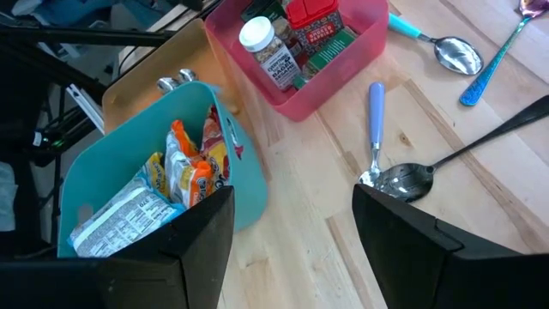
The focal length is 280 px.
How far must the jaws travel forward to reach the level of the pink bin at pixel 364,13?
~32.9 centimetres.

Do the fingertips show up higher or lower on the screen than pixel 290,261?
Higher.

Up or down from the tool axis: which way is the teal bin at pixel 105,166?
Down.

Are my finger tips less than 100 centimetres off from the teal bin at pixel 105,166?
Yes.

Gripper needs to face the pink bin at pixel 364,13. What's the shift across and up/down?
11.5 centimetres to the right, 10.1 centimetres up.

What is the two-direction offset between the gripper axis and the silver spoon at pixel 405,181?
13.1 centimetres to the right, 7.8 centimetres down.

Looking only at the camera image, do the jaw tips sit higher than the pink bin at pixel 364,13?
No.

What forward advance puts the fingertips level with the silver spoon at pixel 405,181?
~17.4 centimetres.

